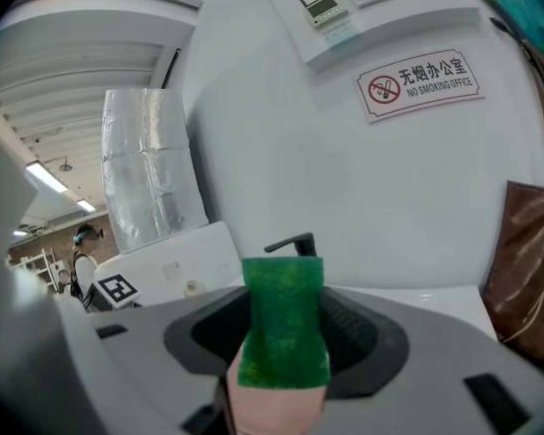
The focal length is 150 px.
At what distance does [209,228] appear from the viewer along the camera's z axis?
0.56 m

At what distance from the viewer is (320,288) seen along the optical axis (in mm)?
99

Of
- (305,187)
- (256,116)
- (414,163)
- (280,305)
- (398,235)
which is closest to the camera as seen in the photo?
(280,305)

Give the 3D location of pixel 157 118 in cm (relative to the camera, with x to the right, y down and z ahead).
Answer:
(-50.0, -41.9, 49.3)

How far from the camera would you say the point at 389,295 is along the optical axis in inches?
9.86

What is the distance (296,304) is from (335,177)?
0.30 m

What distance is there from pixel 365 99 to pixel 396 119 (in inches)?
3.04

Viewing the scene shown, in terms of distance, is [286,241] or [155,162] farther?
[155,162]

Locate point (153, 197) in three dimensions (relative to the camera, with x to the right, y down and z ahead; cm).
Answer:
(-44.6, -7.3, 48.7)

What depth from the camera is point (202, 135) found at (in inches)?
26.03

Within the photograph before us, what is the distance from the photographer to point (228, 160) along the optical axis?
1.842 feet

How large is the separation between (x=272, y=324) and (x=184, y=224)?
58.0 centimetres

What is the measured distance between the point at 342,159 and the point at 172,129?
0.69 m

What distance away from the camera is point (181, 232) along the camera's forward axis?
0.52 metres

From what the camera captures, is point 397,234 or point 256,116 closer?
point 397,234

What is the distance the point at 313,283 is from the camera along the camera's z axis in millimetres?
99

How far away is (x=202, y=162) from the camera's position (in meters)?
0.71

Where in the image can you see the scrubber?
[281,328]
